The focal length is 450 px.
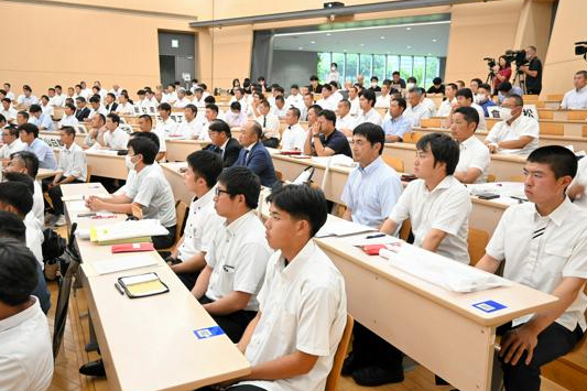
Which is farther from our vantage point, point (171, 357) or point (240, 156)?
point (240, 156)

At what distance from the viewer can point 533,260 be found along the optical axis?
209 cm

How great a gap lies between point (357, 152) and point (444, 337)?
1.74 m

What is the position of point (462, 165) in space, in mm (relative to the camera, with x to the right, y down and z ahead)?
(1513, -268, 4065)

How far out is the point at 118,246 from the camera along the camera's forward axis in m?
2.49

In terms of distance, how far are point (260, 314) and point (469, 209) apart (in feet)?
4.49

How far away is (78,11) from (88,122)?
7.40 metres

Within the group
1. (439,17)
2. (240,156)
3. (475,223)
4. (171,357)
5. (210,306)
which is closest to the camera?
(171,357)

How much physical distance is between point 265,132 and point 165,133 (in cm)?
181

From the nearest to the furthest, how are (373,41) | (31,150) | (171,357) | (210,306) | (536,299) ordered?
(171,357)
(536,299)
(210,306)
(31,150)
(373,41)

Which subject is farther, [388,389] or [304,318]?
[388,389]

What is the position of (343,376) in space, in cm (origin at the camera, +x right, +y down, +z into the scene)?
(27, 98, 247)

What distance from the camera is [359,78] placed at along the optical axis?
11.5 metres

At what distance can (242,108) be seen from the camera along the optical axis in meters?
11.1

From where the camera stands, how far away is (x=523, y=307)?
1652mm

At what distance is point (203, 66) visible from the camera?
16.4 m

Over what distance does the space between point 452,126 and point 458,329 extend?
106 inches

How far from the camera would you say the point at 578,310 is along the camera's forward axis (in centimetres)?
201

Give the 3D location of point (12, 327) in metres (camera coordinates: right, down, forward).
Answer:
(-0.92, 0.43, 1.48)

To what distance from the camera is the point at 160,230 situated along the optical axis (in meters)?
2.71

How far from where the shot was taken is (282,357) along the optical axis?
156cm

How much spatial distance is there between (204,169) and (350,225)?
0.99m

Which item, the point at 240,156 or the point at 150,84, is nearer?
the point at 240,156
